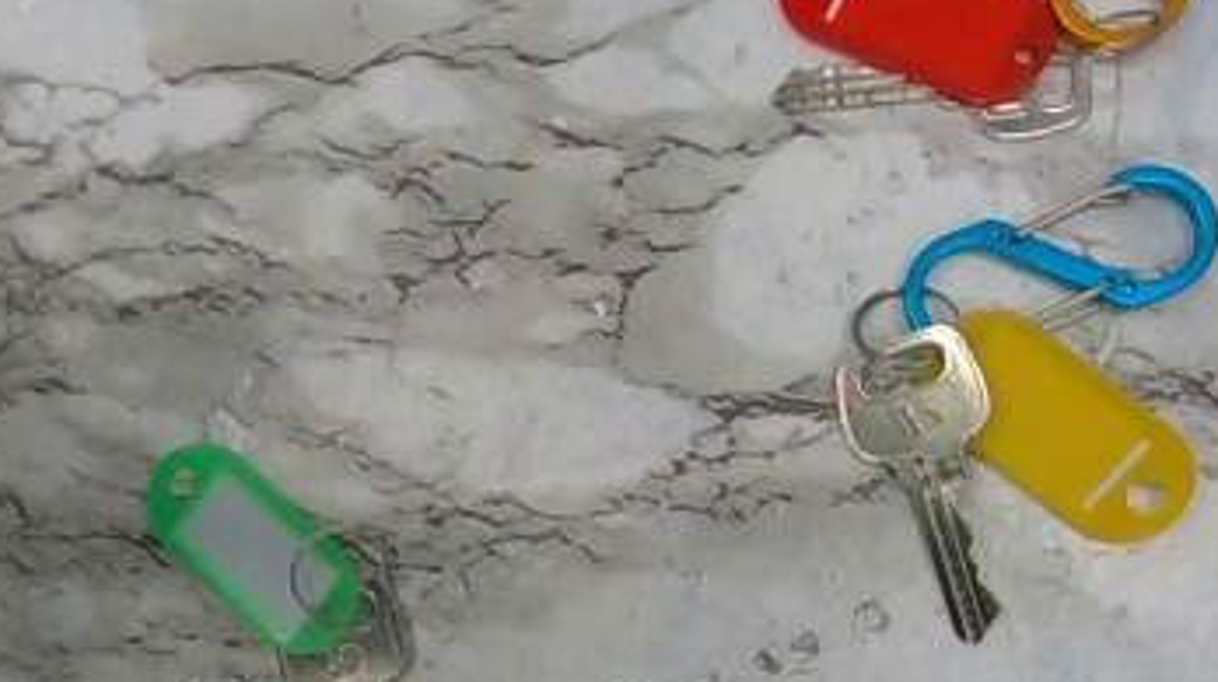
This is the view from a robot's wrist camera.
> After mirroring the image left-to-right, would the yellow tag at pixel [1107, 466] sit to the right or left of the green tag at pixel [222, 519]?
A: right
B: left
B
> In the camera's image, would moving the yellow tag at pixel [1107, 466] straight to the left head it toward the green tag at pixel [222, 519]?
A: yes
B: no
A
